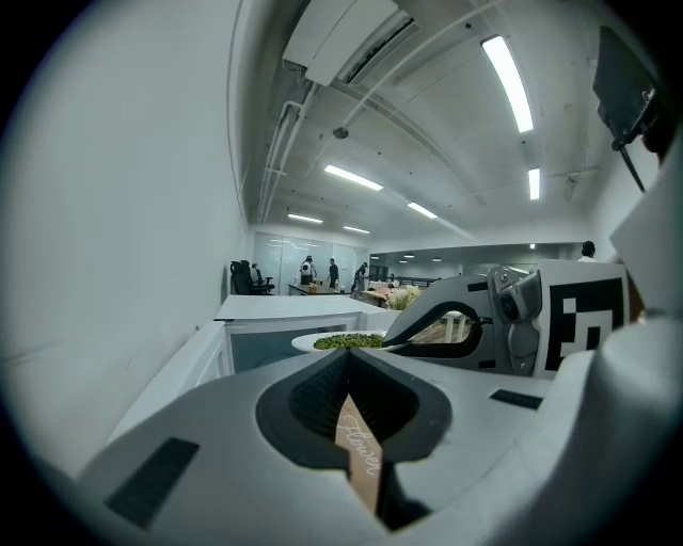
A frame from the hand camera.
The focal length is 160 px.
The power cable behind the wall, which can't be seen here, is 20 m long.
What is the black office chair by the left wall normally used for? It is normally used for sitting on, usually while working at a desk.
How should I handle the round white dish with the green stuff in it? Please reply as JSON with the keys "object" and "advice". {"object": "round white dish with green contents", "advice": "Hold it by the rim and keep it level so the contents don't spill."}
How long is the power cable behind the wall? The power cable behind the wall is 20 m long.
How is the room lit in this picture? It is lit by long, bright white light fixtures on the ceiling.
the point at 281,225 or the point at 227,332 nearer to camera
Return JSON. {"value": "point at 227,332"}
